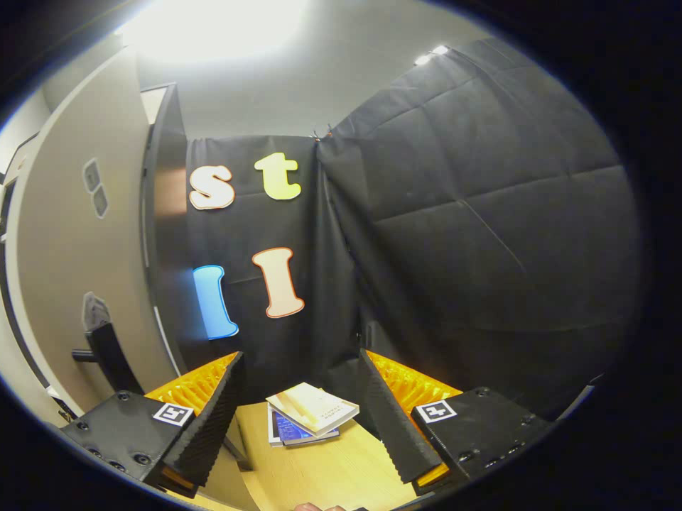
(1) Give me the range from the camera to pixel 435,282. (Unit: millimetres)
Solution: Around 657 mm.
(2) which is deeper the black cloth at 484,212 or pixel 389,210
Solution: Pixel 389,210 is more distant.
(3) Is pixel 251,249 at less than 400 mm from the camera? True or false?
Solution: False
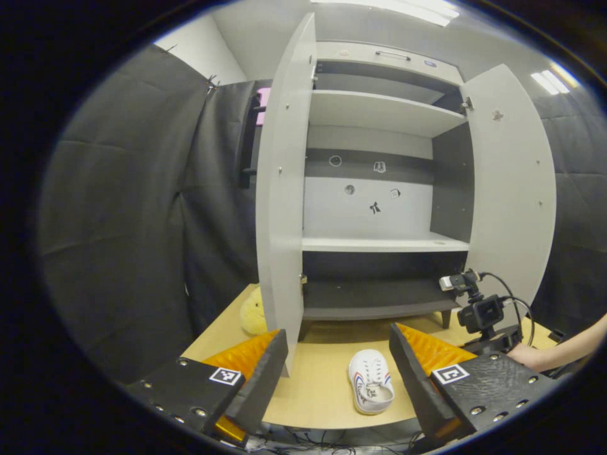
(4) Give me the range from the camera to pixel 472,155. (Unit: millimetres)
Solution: Around 390 mm.
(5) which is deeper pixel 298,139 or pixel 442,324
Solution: Pixel 442,324 is more distant.
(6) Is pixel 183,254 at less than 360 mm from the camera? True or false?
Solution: False
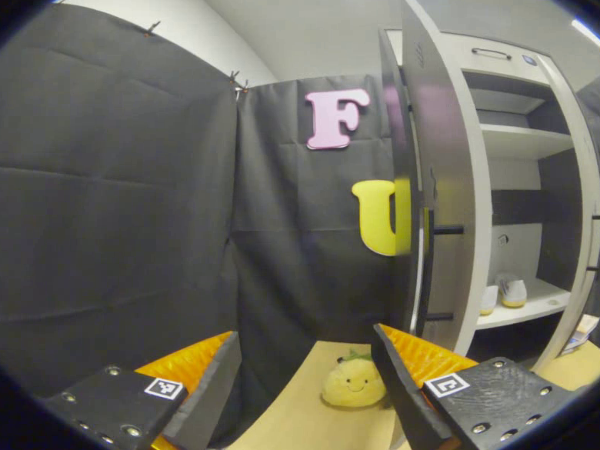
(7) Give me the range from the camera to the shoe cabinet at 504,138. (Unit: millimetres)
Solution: Around 415 mm.
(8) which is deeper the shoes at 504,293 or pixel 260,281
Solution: Pixel 260,281 is more distant.
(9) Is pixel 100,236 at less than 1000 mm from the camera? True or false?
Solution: True
